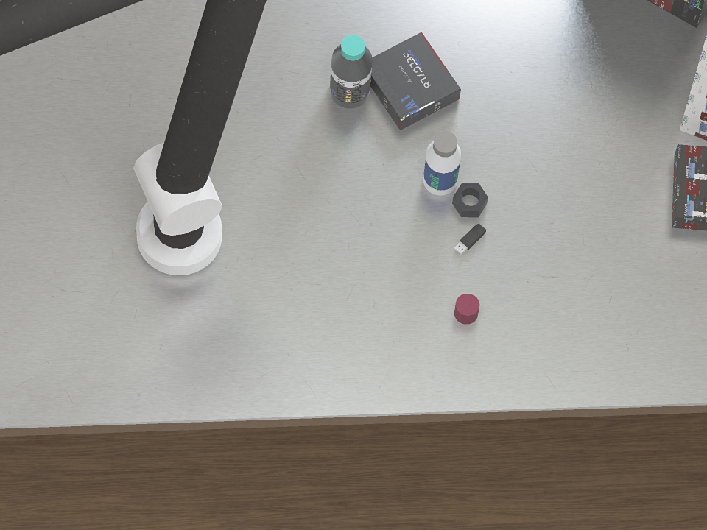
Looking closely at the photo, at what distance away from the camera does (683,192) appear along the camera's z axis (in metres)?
4.114

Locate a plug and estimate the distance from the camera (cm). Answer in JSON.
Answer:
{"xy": [470, 238], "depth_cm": 410.5}

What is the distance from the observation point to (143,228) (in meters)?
4.065

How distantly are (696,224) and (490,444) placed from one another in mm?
961

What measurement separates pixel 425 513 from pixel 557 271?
3.058 feet

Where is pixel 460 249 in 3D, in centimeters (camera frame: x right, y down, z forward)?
(13.5, -2.0, 410.1)

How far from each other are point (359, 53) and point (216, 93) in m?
0.406

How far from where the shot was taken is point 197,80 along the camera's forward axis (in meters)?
3.702

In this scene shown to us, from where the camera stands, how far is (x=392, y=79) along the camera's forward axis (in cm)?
417.0

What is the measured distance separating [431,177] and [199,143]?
406 mm

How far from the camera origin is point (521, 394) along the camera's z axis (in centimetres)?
403.0

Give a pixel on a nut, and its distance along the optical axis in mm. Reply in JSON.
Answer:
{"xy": [473, 191], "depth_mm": 4129}

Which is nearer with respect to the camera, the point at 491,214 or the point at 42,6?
the point at 42,6

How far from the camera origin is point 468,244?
13.456 feet

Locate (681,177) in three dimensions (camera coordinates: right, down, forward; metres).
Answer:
(0.417, -0.111, 4.122)

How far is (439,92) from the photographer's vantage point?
13.665 ft

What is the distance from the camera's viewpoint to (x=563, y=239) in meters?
4.119

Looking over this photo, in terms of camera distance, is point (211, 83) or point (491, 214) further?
point (491, 214)

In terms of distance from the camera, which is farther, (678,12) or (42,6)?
(678,12)
